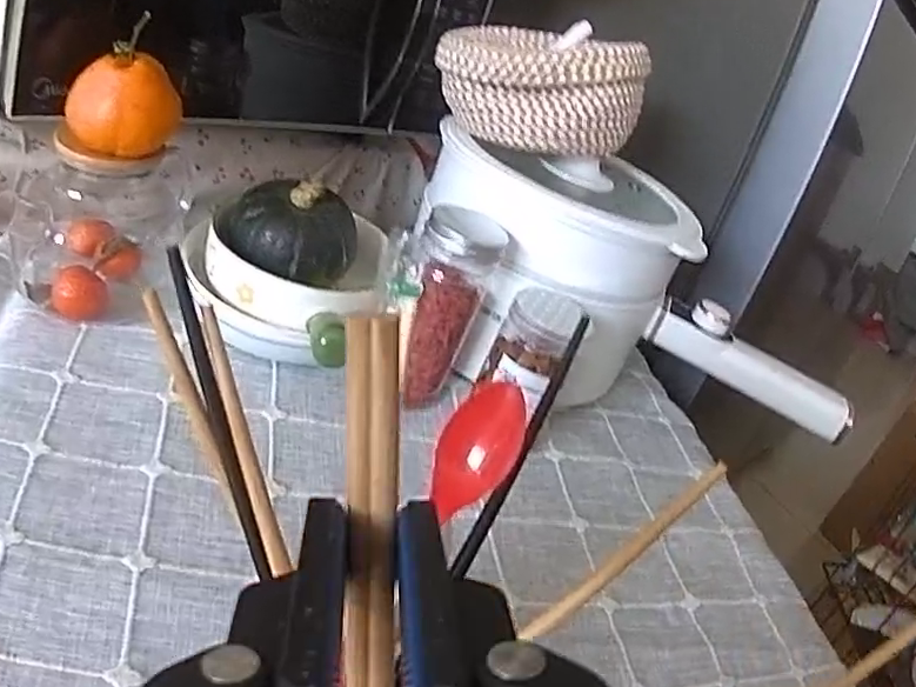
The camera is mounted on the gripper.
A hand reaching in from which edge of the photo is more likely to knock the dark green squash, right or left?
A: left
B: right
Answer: A
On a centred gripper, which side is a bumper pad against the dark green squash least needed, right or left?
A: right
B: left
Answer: A
